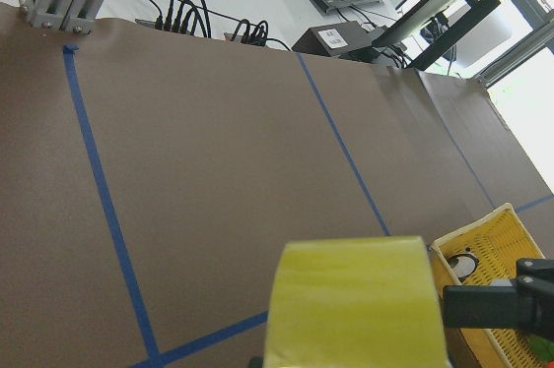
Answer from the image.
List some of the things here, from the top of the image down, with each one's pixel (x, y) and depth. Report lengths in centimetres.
1. black box: [356, 38]; 110.2 cm
2. yellow plastic basket: [499, 239]; 85.1 cm

